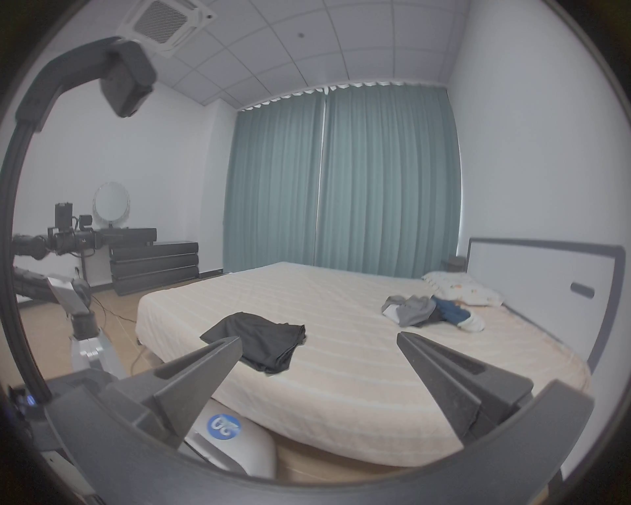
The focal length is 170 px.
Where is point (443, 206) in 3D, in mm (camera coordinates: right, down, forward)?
(1455, -525, 1619)

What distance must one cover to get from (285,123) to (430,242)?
253.6 centimetres

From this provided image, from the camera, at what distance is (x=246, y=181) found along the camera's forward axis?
2.404 m

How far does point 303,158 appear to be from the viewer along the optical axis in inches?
82.09

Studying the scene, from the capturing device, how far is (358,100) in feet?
5.819

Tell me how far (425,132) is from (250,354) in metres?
2.563

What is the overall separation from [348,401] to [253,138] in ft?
10.251

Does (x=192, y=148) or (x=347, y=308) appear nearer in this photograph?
(x=347, y=308)

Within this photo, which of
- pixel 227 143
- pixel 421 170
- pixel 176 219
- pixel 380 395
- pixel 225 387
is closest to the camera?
pixel 380 395

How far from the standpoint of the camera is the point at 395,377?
378mm

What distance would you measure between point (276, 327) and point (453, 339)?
70.7cm

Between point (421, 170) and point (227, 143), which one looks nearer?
point (421, 170)

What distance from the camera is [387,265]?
1892 mm

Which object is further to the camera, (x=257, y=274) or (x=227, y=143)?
(x=227, y=143)

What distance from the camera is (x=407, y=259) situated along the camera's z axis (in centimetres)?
181.6

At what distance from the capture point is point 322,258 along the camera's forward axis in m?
2.145

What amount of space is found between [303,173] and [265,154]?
2.421 feet

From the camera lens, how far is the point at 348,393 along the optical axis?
1.104 feet

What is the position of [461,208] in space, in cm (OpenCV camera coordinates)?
(168.2, -50.4, 154.8)

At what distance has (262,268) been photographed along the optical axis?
156.6 centimetres

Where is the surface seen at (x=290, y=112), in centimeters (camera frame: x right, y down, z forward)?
(-36.2, -207.9, 207.4)

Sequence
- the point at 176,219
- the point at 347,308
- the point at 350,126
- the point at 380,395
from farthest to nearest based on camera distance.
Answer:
1. the point at 176,219
2. the point at 350,126
3. the point at 347,308
4. the point at 380,395

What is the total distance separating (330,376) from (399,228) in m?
1.794
